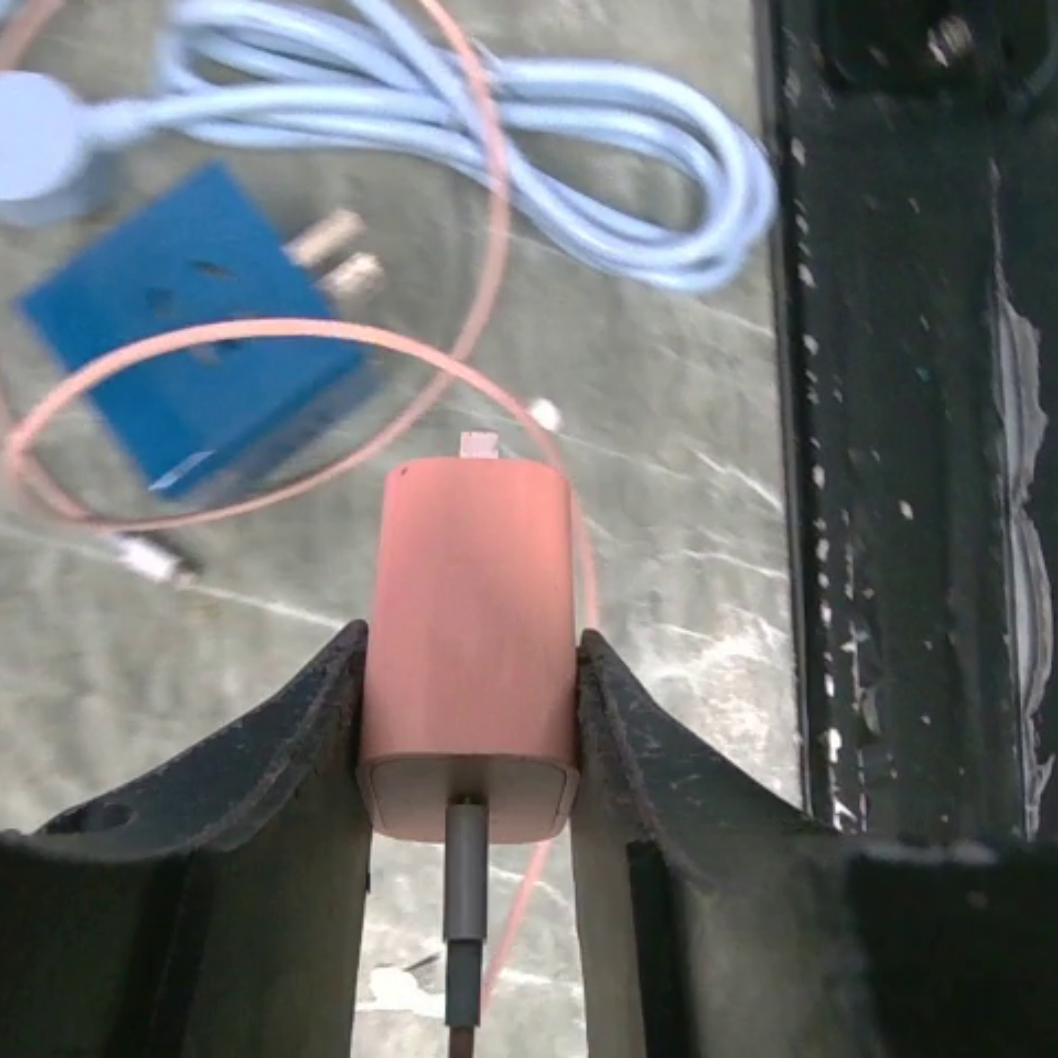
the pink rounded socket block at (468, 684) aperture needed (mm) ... 26
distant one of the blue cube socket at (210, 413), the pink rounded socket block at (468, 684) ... blue cube socket
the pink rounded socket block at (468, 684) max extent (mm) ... 43
